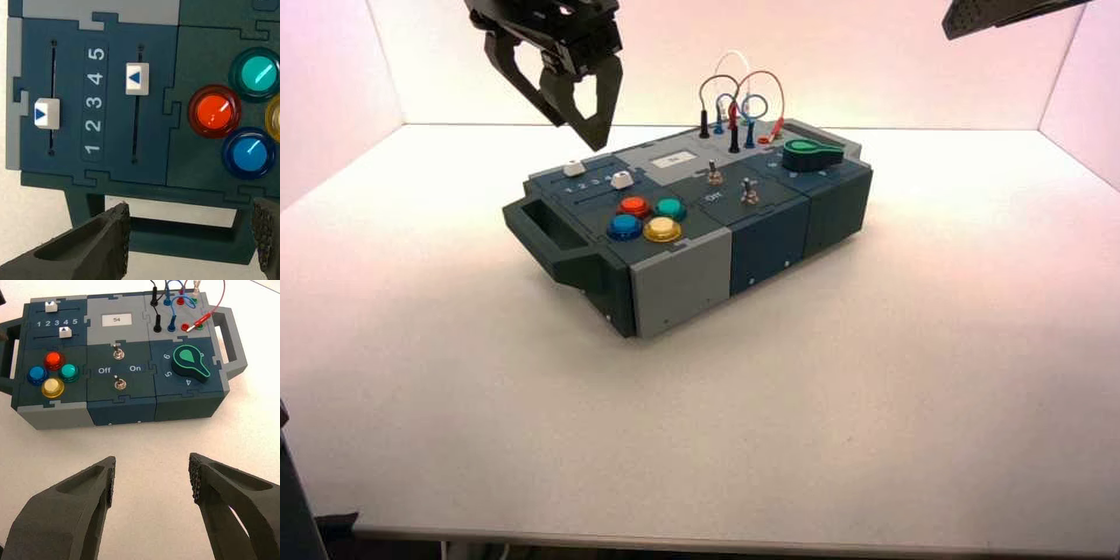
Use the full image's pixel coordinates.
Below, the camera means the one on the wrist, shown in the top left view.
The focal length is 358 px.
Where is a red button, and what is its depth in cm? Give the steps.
Position in the image: (213, 110)
Edge pixels: (214, 85), (214, 138)
Size in pixels = 138 − 85 = 53 px
True size ≈ 3.2 cm
Distance from the camera = focal length × true size ÷ size in pixels = 358 × 3.2 ÷ 53 = 21.6 cm
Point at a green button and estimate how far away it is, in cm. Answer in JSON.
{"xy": [258, 73], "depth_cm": 20.2}
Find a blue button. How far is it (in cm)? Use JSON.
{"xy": [249, 153], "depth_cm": 20.9}
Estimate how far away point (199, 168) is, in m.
0.223
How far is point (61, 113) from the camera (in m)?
0.227
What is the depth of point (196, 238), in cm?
23.0
